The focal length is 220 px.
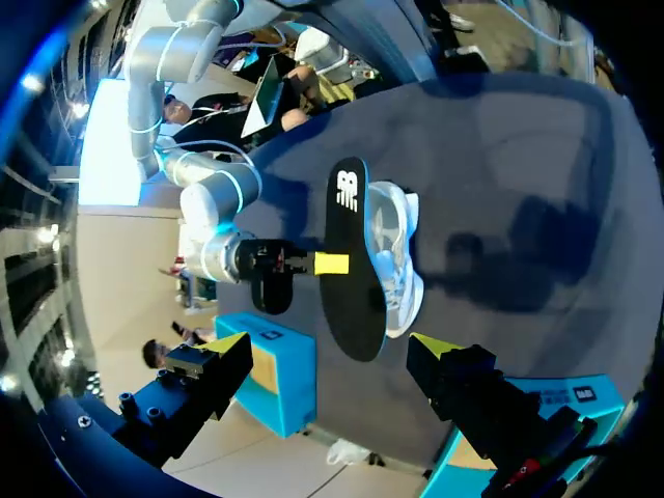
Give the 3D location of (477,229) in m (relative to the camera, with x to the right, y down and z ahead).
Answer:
(0.266, -0.044, 0.330)

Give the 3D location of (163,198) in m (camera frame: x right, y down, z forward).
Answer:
(-1.614, -0.535, 1.623)

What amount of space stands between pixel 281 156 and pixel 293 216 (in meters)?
0.226

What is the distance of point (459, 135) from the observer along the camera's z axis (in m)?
0.337

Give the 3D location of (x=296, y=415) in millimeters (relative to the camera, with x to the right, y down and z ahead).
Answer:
(-96, 456, 492)

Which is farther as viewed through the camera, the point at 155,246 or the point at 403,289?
the point at 155,246

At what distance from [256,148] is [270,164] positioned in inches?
5.83

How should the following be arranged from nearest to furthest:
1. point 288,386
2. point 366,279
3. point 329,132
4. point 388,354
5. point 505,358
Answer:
point 366,279, point 505,358, point 388,354, point 288,386, point 329,132

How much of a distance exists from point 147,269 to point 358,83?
237.4 centimetres

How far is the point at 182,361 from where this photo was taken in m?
0.060

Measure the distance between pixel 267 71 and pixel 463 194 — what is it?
3.512 ft

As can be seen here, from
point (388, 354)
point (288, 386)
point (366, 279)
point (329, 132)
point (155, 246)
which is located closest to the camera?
point (366, 279)

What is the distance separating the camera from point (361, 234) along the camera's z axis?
0.826ft

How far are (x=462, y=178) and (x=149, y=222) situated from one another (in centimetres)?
237.0

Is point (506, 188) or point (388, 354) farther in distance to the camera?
point (388, 354)

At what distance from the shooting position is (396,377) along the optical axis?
0.418m

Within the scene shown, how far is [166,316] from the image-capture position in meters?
1.814

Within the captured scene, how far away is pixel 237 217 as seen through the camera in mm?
842

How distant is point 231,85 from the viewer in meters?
1.750

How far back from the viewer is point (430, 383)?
7.4 cm

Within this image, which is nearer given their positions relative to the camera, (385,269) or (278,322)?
(385,269)

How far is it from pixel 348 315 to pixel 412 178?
12.12 inches

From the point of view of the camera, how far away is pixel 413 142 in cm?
40.0
